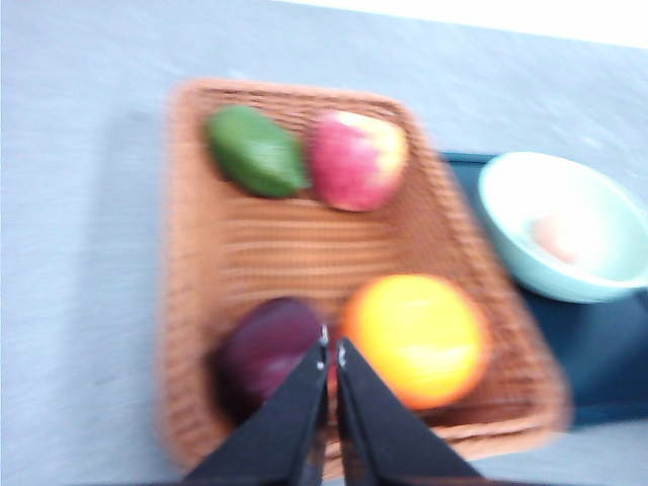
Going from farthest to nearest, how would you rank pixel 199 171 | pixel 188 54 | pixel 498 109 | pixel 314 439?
pixel 498 109 > pixel 188 54 > pixel 199 171 > pixel 314 439

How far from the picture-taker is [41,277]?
295 millimetres

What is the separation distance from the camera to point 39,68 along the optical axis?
43.7 cm

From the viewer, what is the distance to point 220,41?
542 millimetres

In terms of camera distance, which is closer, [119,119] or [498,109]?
[119,119]

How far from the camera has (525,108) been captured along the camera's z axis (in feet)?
1.909

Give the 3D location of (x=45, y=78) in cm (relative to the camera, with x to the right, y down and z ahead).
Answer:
(-27.1, -15.2, 42.9)

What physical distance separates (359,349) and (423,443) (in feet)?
0.563

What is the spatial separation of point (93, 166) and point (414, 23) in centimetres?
51.9

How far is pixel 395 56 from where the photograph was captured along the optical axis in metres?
0.606

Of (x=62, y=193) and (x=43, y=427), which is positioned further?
(x=62, y=193)

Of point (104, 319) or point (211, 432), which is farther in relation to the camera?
point (104, 319)

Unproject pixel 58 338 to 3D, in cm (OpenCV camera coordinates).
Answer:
(-16.3, 5.7, 27.1)

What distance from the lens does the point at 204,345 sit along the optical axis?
0.227 metres

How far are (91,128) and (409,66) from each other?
386mm

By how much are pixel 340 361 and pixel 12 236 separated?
29.9cm

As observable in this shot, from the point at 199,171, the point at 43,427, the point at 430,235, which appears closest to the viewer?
the point at 43,427

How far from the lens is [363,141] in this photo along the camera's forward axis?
326 mm

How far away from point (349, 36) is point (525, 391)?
0.519 meters

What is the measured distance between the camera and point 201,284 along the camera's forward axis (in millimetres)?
249

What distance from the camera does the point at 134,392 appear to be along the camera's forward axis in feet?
0.852

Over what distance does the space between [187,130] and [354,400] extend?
0.897 ft

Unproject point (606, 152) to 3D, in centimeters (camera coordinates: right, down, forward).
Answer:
(32.1, -10.7, 55.0)
